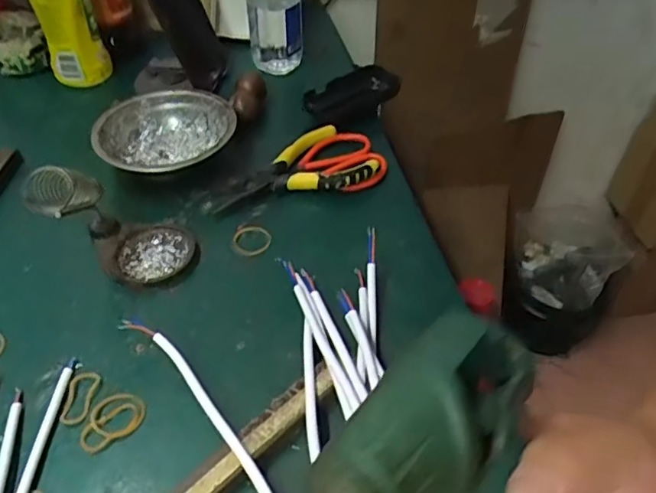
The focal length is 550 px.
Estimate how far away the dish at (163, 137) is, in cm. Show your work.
Opposite edges: (90, 142), (237, 119)
Physical span ≈ 14.1 cm
Span in the image = √((237 - 90)² + (142 - 119)²) = 149 px
Distance = focal length · physical span / span in the image = 550 · 14.1 / 149 = 52.0 cm
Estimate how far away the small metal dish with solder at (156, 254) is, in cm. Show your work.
Opposite edges: (115, 254), (194, 254)
Physical span ≈ 6.4 cm
Span in the image = 194 - 115 = 79 px
Distance = focal length · physical span / span in the image = 550 · 6.4 / 79 = 44.6 cm
